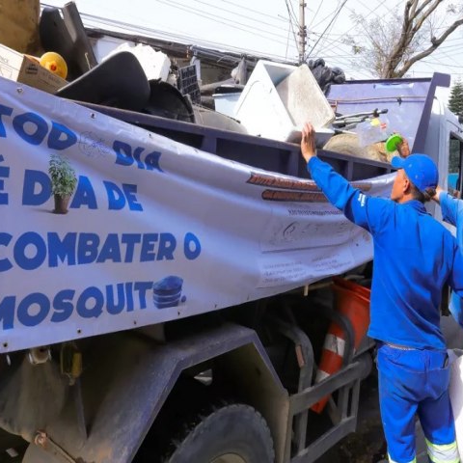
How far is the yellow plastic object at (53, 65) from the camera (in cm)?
224.4
